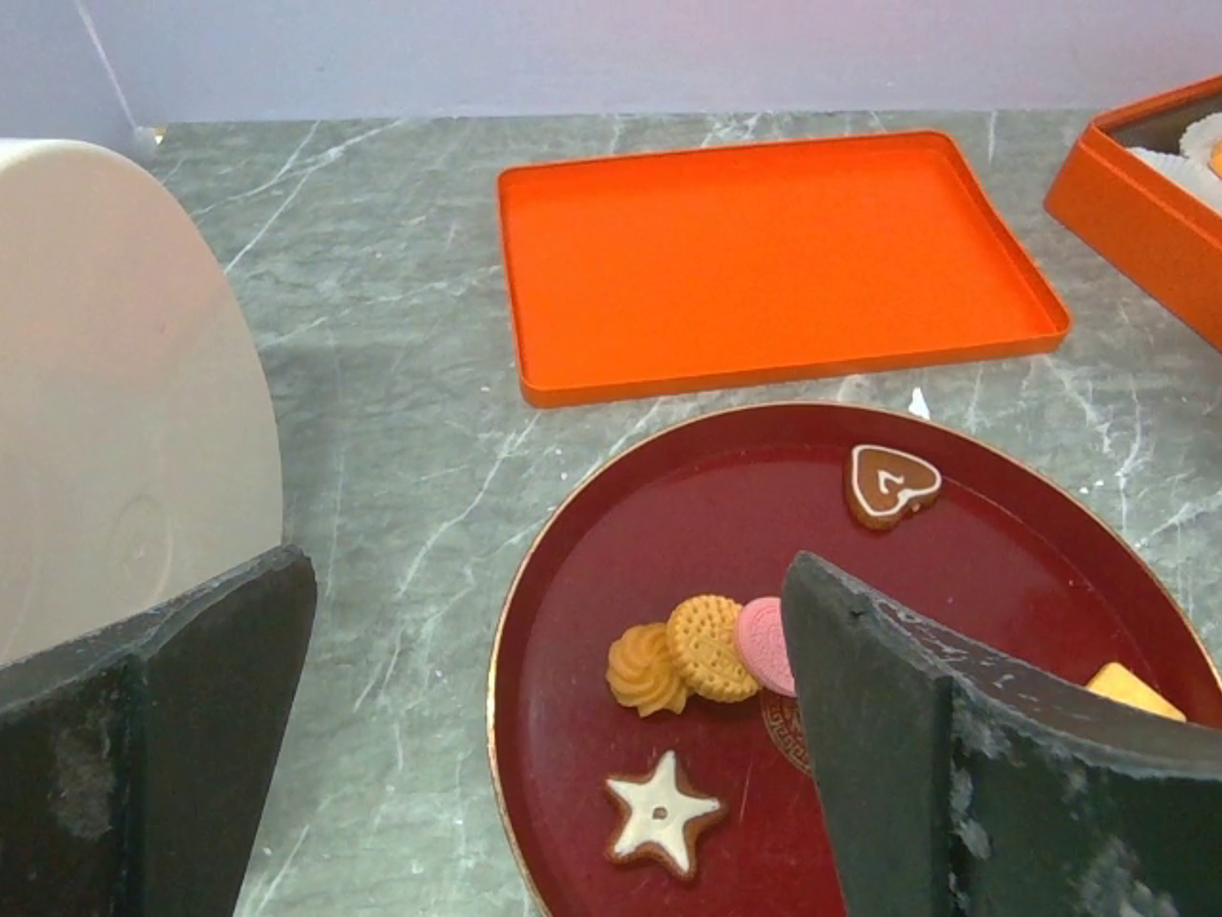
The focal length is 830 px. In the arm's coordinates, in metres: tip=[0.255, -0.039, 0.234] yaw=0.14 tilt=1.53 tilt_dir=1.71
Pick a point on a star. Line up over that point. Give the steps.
Star: pixel (667, 812)
Going straight down, the gripper lands at: (560, 839)
Offset right in the picture ≈ 0.042 m
Offset up in the picture ≈ 0.008 m
Picture right, in the arm's axes = (cos(yaw), sin(yaw)) = (cos(0.14), sin(0.14)) = (0.990, 0.140)
Picture up, in the arm's axes = (-sin(yaw), cos(yaw)) = (-0.140, 0.990)
Move = offset right × picture right + offset up × picture up = 0.042 × (0.990, 0.140) + 0.008 × (-0.140, 0.990) = (0.040, 0.014) m
Target = tip + move = (0.255, -0.039) + (0.040, 0.014) = (0.295, -0.025) m
Distance to move = √(0.040² + 0.014²) = 0.042 m
Already lined up (within 0.02 m)? 0.042 ≥ 0.02, so no
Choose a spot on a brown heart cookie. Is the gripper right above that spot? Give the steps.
Brown heart cookie: pixel (892, 482)
Going straight down, the gripper lands at: (560, 839)
Offset right in the picture ≈ 0.162 m
Offset up in the picture ≈ 0.165 m
Picture right, in the arm's axes = (cos(yaw), sin(yaw)) = (cos(0.14), sin(0.14)) = (0.990, 0.140)
Picture up, in the arm's axes = (-sin(yaw), cos(yaw)) = (-0.140, 0.990)
Move = offset right × picture right + offset up × picture up = 0.162 × (0.990, 0.140) + 0.165 × (-0.140, 0.990) = (0.137, 0.186) m
Target = tip + move = (0.255, -0.039) + (0.137, 0.186) = (0.392, 0.147) m
Distance to move = √(0.137² + 0.186²) = 0.231 m
Lined up (within 0.02 m)? 0.231 ≥ 0.02, so no
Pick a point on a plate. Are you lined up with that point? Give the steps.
Plate: pixel (695, 516)
Going straight down, the gripper lands at: (560, 839)
Offset right in the picture ≈ 0.064 m
Offset up in the picture ≈ 0.152 m
Picture right, in the arm's axes = (cos(yaw), sin(yaw)) = (cos(0.14), sin(0.14)) = (0.990, 0.140)
Picture up, in the arm's axes = (-sin(yaw), cos(yaw)) = (-0.140, 0.990)
Move = offset right × picture right + offset up × picture up = 0.064 × (0.990, 0.140) + 0.152 × (-0.140, 0.990) = (0.042, 0.159) m
Target = tip + move = (0.255, -0.039) + (0.042, 0.159) = (0.297, 0.120) m
Distance to move = √(0.042² + 0.159²) = 0.164 m
Lined up (within 0.02 m)? 0.164 ≥ 0.02, so no
